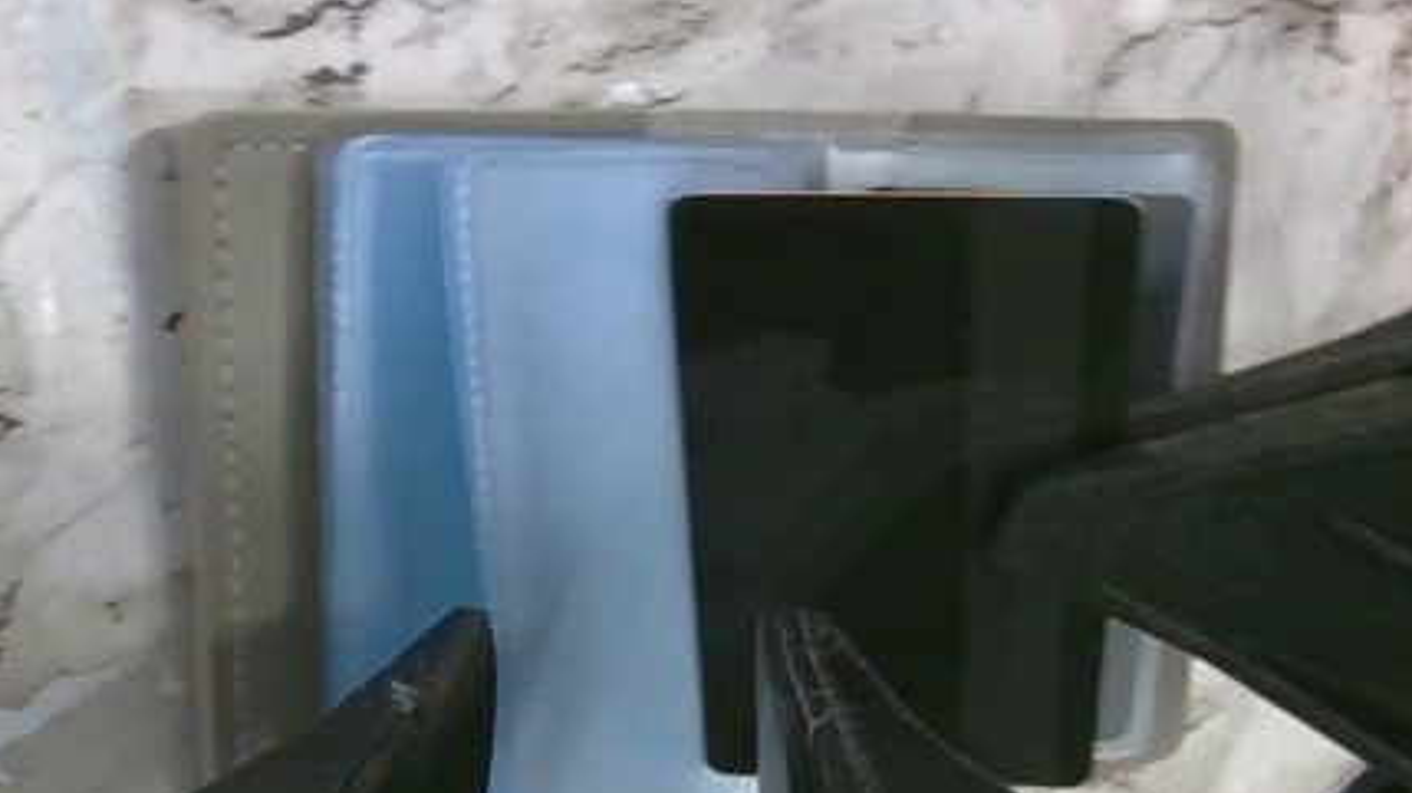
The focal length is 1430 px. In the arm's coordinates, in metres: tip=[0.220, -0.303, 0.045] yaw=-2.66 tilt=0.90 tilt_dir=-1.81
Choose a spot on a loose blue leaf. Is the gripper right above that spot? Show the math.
Loose blue leaf: at (587, 646)
Where the gripper would land: (535, 598)
Offset right in the image ≈ 0.008 m
Offset up in the image ≈ -0.009 m
Image right, in the arm's axes = (cos(yaw), sin(yaw)) = (cos(-2.66), sin(-2.66)) = (-0.886, -0.463)
Image up, in the arm's axes = (-sin(yaw), cos(yaw)) = (0.463, -0.886)
Move = offset right × image right + offset up × image up = 0.008 × (-0.886, -0.463) + (-0.009) × (0.463, -0.886) = (-0.011, 0.004) m
New position = tip + move = (0.220, -0.303) + (-0.011, 0.004) = (0.209, -0.299) m
Distance to move = √((-0.011)² + 0.004²) = 0.012 m
Lined up (within 0.02 m)? 0.012 < 0.02, so yes
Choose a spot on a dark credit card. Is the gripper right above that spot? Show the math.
Dark credit card: at (900, 412)
Where the gripper would land: (535, 598)
Offset right in the image ≈ 0.042 m
Offset up in the image ≈ 0.018 m
Image right, in the arm's axes = (cos(yaw), sin(yaw)) = (cos(-2.66), sin(-2.66)) = (-0.886, -0.463)
Image up, in the arm's axes = (-sin(yaw), cos(yaw)) = (0.463, -0.886)
Move = offset right × image right + offset up × image up = 0.042 × (-0.886, -0.463) + 0.018 × (0.463, -0.886) = (-0.029, -0.035) m
New position = tip + move = (0.220, -0.303) + (-0.029, -0.035) = (0.191, -0.338) m
Distance to move = √((-0.029)² + (-0.035)²) = 0.045 m
Lined up (within 0.02 m)? 0.045 ≥ 0.02, so no
